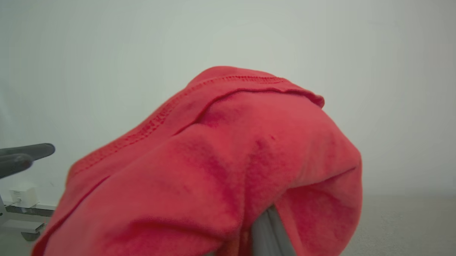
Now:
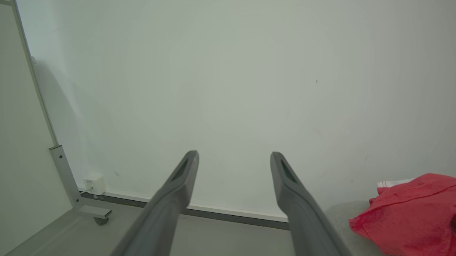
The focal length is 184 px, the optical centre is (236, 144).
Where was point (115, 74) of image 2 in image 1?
[54, 75]
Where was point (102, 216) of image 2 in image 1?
[32, 230]
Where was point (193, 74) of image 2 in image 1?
[141, 81]
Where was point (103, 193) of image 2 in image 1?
[34, 206]
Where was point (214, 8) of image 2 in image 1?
[164, 22]
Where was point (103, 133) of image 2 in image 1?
[36, 137]
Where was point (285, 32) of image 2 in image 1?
[228, 51]
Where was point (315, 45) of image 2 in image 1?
[253, 65]
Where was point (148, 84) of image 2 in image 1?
[92, 88]
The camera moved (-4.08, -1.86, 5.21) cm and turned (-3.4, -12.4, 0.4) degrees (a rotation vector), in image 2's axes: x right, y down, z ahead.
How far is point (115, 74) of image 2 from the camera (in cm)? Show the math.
Match in image 1: (54, 75)
Lens distortion: too large to triangulate
Estimated depth ≈ 70.3 cm
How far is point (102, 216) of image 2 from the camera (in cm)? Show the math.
Match in image 1: (32, 230)
Lens distortion: too large to triangulate
Estimated depth ≈ 77.9 cm
